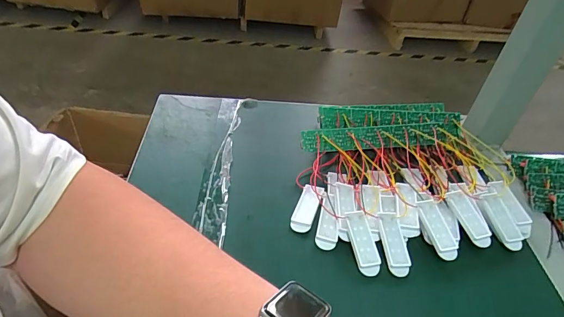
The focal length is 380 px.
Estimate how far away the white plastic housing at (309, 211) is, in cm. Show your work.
Opposite edges: (314, 186), (297, 232)
Physical span: about 4.8 cm
Apparent span = sqrt((314 - 297)^2 + (232 - 186)^2) = 49 px
Depth = focal length * physical span / apparent span = 380 * 4.8 / 49 = 37.2 cm
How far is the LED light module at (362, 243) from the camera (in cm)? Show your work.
Opposite edges: (353, 211), (373, 276)
Physical span: about 6.2 cm
Apparent span = sqrt((373 - 353)^2 + (276 - 211)^2) = 68 px
Depth = focal length * physical span / apparent span = 380 * 6.2 / 68 = 34.6 cm
